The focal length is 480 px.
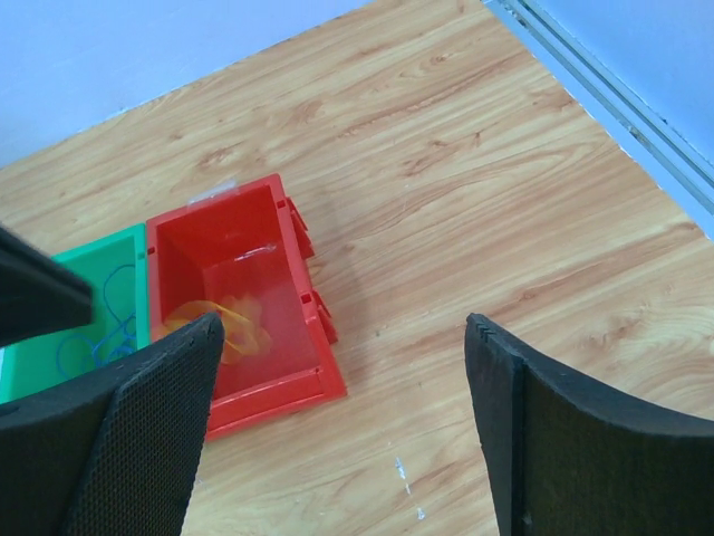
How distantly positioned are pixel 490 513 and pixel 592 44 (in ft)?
1.637

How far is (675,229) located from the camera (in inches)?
14.88

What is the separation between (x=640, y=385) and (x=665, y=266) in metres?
0.100

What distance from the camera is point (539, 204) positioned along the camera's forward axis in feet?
1.365

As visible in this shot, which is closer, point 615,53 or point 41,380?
point 41,380

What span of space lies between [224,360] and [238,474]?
0.302ft

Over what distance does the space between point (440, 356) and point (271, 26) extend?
46.4 centimetres

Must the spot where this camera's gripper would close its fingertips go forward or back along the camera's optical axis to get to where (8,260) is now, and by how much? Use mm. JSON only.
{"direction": "forward", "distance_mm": 58}

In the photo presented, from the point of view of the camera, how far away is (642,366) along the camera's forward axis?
1.098ft

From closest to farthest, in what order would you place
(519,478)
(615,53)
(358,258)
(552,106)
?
(519,478) → (358,258) → (552,106) → (615,53)

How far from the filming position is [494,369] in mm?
117

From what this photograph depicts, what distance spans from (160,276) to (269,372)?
0.378 feet

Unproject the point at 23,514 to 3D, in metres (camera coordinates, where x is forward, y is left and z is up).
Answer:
(0.064, 0.044, -0.033)

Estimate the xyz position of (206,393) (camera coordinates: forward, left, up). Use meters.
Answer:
(0.134, 0.042, -0.035)

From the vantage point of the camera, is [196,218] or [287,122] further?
[287,122]

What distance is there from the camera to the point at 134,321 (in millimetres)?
450

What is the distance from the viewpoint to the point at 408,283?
40.8cm

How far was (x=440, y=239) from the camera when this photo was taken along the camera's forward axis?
421 mm

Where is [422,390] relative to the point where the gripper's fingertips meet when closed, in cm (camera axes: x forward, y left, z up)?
(21.3, -5.3, -7.4)

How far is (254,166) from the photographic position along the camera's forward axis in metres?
0.516

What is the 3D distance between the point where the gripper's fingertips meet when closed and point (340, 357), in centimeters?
24.7

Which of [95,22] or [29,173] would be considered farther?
[29,173]

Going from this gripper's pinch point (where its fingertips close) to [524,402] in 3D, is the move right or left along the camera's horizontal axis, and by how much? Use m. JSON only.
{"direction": "right", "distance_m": 0.037}

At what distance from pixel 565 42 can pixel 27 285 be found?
1.890ft

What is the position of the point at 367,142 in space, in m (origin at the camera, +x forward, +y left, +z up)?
(0.496, -0.011, 0.130)

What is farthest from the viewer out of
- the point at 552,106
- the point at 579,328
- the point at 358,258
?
the point at 552,106

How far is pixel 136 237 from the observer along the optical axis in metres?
0.397
